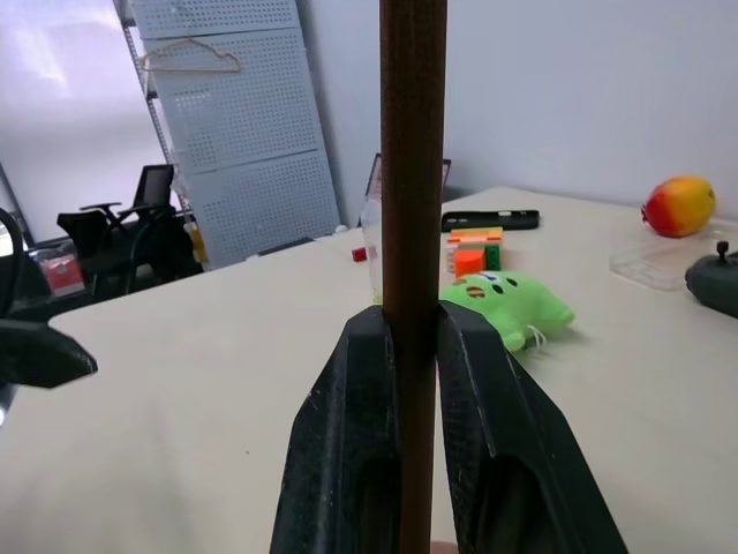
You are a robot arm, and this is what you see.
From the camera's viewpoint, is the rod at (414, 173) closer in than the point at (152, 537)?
yes
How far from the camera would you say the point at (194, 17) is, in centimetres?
126.3cm
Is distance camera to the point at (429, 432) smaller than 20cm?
yes
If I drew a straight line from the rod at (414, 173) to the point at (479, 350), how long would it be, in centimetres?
3.4cm
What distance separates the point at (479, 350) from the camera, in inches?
3.0in
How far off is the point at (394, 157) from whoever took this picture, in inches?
3.3in
